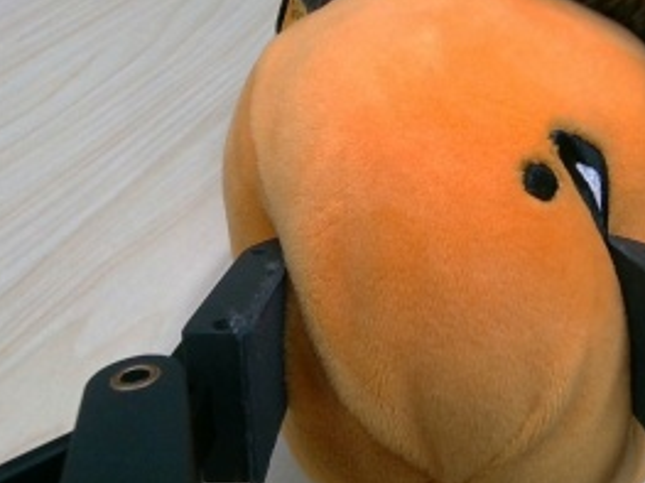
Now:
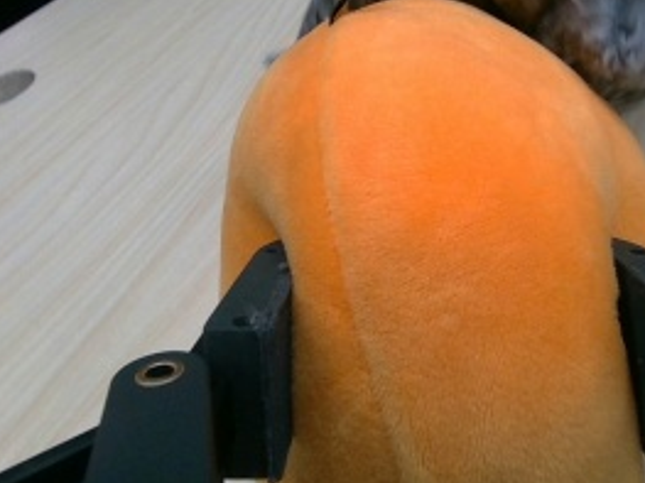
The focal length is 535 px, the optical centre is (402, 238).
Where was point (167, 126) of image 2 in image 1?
[182, 32]
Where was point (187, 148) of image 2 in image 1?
[203, 57]
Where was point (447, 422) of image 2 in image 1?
[542, 299]
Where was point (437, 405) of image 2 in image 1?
[535, 281]
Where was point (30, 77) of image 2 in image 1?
out of view
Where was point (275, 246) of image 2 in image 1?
on the gripper
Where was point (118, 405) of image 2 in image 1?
on the gripper
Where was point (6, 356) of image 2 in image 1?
out of view
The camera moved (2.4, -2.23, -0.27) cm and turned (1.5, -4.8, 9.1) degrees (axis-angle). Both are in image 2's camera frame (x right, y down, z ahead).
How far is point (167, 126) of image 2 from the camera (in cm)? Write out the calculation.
Same point in image 1: (182, 32)
Lens distortion: small
With the camera's turn undone = (182, 32) rotated by (-1.5, 4.8, -9.1) degrees = (207, 86)
Disparity in x = 207 - 167 = 40 px
Pixels from centre = 207 - 402 = -195 px
Depth = (focal length · move right - pixels from centre · move ahead) / disparity = (535 · 2.4 - (-195) · (-0.27)) / 40 = (1284 - 52.65) / 40 = 1231.35 / 40 = 30.8 cm
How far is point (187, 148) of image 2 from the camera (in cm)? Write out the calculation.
Same point in image 1: (203, 57)
Lens distortion: small
With the camera's turn undone = (203, 57) rotated by (-1.5, 4.8, -9.1) degrees = (230, 106)
Disparity in x = 230 - 187 = 43 px
Pixels from centre = 230 - 402 = -172 px
Depth = (focal length · move right - pixels from centre · move ahead) / disparity = (535 · 2.4 - (-172) · (-0.27)) / 43 = (1284 - 46.44) / 43 = 1237.56 / 43 = 28.8 cm
